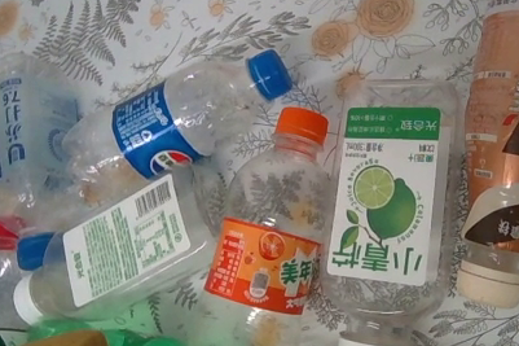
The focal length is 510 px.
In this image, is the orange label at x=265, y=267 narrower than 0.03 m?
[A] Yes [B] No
[B] No
